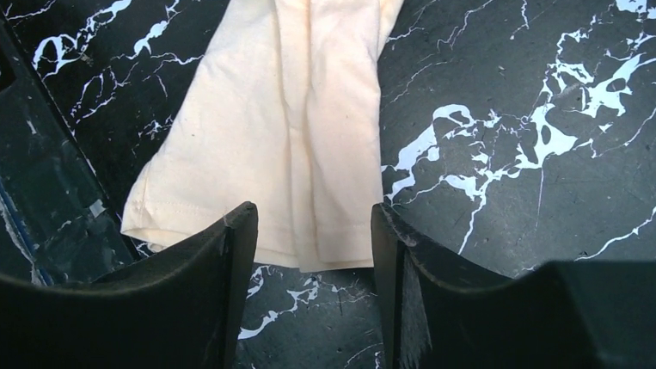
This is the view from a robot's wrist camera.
| the tan cloth at x=271, y=144 left/right of gripper | left |
| sensor-to-tan cloth at x=271, y=144 distance (cm) | 22 |
